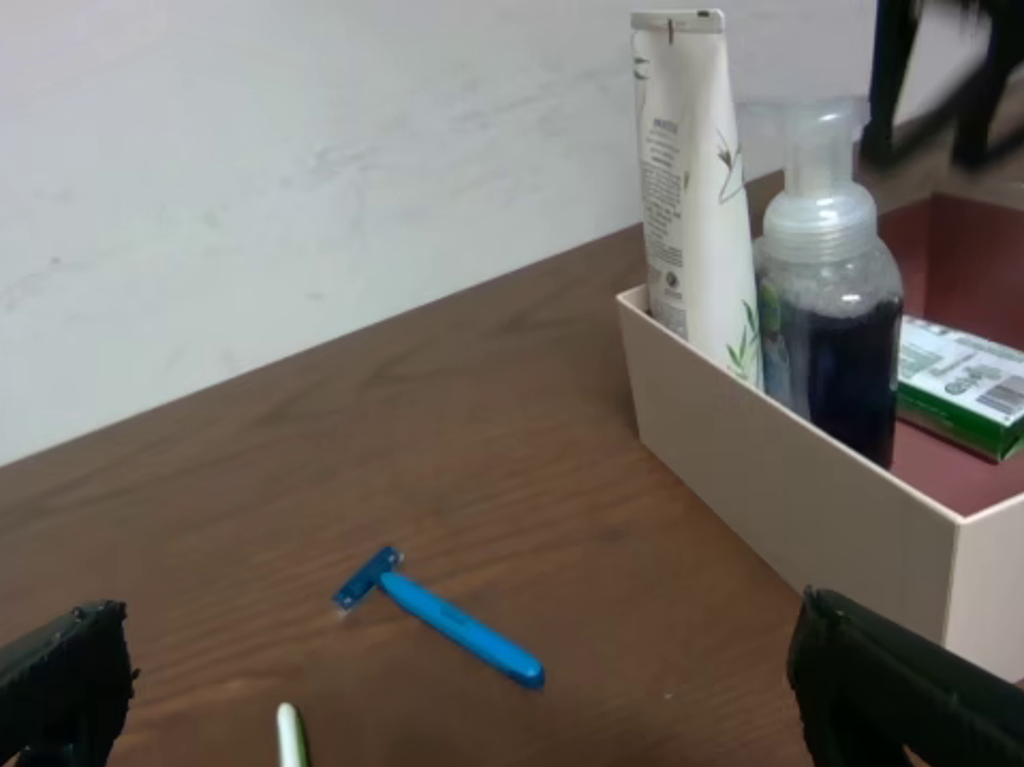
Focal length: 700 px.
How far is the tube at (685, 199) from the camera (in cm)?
30.8
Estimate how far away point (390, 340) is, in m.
0.593
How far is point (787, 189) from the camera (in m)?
0.298
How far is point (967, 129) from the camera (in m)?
0.290
